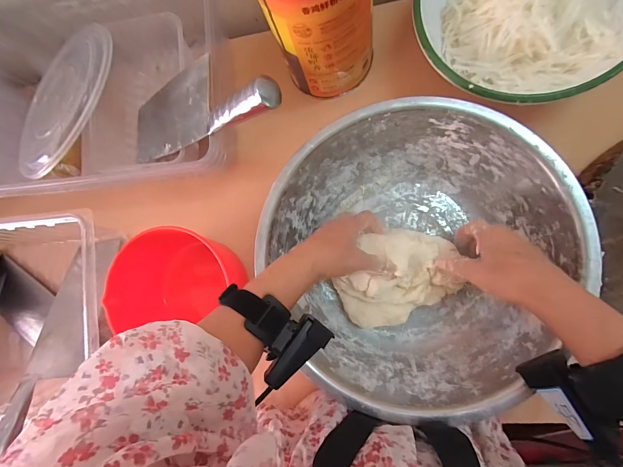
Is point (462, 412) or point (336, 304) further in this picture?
point (336, 304)

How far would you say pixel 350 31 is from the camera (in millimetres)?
332

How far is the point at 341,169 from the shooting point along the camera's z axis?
16.16 inches

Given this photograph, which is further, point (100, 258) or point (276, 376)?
point (100, 258)

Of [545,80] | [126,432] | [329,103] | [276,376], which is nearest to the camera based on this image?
[126,432]

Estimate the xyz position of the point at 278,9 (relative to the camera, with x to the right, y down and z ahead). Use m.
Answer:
(-0.034, -0.226, 0.305)

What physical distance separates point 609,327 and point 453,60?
315 millimetres

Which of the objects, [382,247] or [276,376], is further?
[382,247]

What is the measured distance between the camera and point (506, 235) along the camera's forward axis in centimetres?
30.2

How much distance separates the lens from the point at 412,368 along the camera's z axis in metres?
0.38

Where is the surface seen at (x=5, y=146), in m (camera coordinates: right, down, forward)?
(-0.483, -0.138, 0.477)

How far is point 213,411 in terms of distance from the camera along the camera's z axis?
220mm

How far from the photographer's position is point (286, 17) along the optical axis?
1.017 ft

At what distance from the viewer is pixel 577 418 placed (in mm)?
241

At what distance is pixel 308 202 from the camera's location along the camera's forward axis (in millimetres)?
415

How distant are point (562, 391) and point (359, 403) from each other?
0.18m

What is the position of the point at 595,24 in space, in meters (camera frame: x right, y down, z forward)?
(0.300, -0.220, 0.318)

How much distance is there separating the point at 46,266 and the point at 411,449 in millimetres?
651

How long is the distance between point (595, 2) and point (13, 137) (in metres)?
0.80

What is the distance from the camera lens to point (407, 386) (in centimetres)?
35.4

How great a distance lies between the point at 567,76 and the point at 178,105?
0.46m

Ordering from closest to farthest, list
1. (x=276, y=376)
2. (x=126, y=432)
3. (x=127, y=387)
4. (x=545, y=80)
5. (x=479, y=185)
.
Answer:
(x=126, y=432) < (x=127, y=387) < (x=276, y=376) < (x=545, y=80) < (x=479, y=185)

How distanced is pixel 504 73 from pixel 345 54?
0.598 ft
